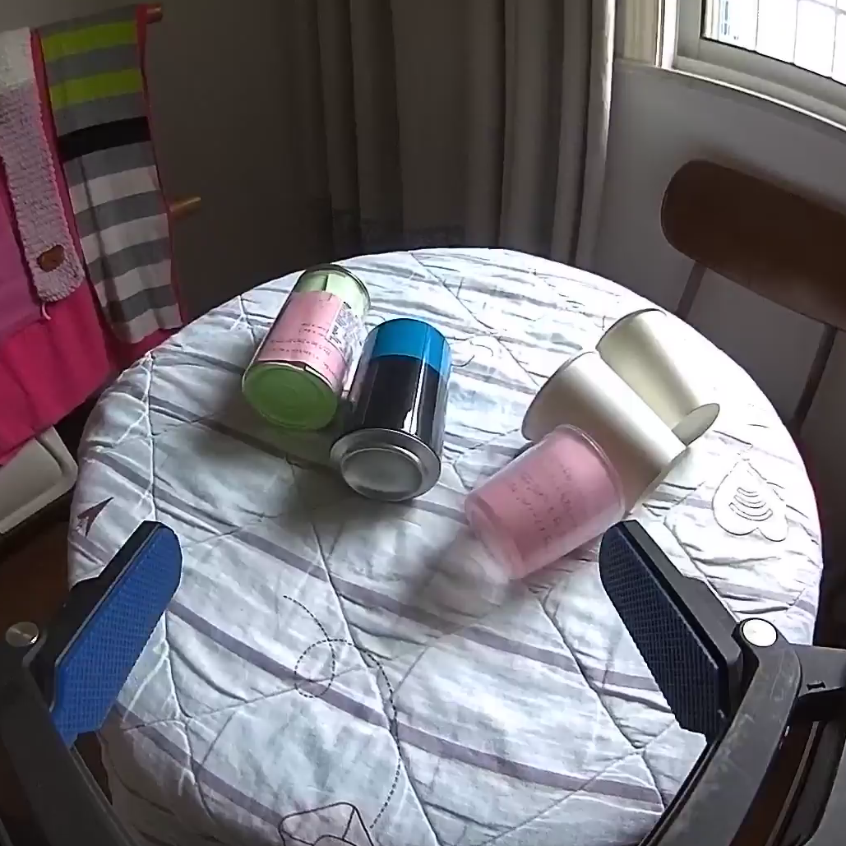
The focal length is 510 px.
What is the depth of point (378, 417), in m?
0.277
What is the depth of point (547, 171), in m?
0.861
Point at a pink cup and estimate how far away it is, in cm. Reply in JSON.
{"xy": [542, 509], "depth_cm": 23.2}
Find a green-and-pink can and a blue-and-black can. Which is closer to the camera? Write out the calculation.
Green-and-pink can: at (308, 351), depth ≈ 32.5 cm
Blue-and-black can: at (398, 413), depth ≈ 28.0 cm
Compare the depths: 28.0 < 32.5
Closer: blue-and-black can
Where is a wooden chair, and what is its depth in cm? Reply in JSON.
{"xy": [780, 244], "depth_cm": 59.9}
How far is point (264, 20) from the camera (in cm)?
111.9
